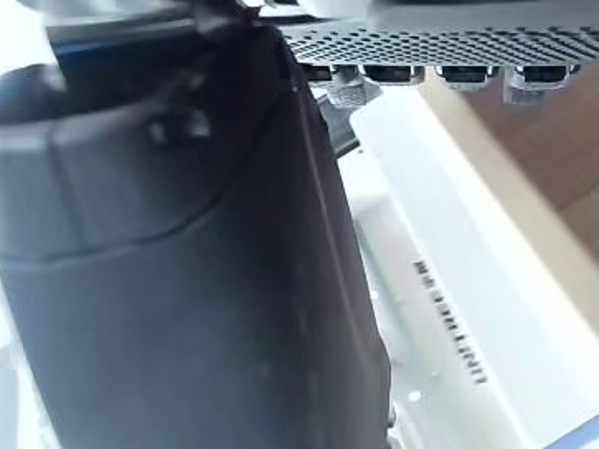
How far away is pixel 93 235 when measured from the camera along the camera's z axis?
0.047m

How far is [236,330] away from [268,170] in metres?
0.016

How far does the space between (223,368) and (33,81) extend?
0.031 meters

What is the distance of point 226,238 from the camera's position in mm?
48

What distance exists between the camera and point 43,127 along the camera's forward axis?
44 mm

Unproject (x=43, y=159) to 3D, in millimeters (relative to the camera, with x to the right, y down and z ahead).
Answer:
(-20, -5, 45)

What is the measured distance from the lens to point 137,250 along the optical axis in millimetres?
47

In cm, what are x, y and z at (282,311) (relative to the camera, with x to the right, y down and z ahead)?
(-0.1, 0.9, 5.2)

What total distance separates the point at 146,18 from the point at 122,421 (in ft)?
0.129

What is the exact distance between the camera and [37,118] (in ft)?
0.148

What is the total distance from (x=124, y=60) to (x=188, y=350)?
0.089 ft

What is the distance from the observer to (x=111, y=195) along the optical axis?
0.149ft

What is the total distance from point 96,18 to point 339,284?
38 mm

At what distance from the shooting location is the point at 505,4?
50 mm

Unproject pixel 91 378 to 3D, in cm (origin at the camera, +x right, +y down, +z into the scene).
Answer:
(-2.0, 1.5, 5.4)

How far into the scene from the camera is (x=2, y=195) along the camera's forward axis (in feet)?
0.157

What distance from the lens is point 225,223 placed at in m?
0.048
